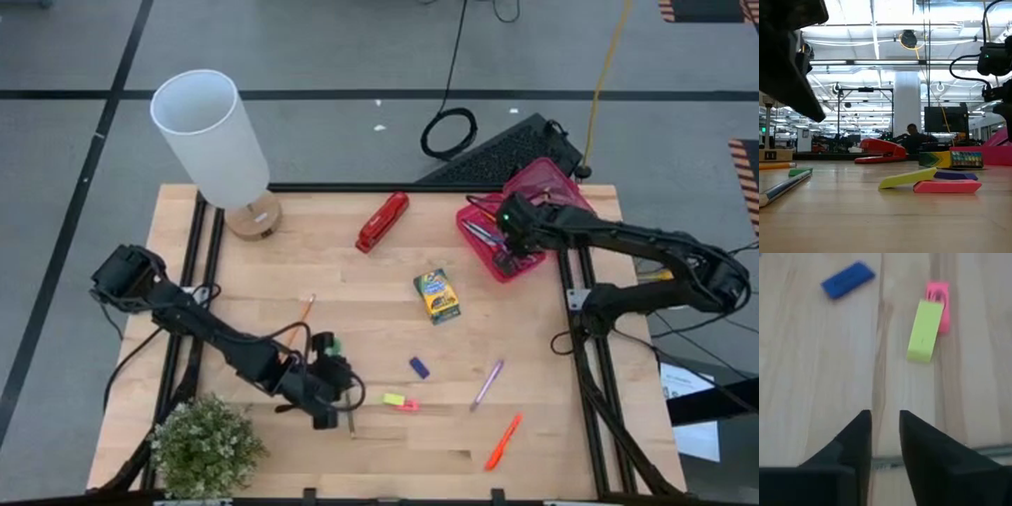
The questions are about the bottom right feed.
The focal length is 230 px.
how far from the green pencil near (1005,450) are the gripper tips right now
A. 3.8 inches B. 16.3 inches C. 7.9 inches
A.
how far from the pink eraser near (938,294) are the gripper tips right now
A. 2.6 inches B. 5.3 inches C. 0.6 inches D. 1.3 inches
B.
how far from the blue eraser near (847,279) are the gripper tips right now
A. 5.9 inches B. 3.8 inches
A.
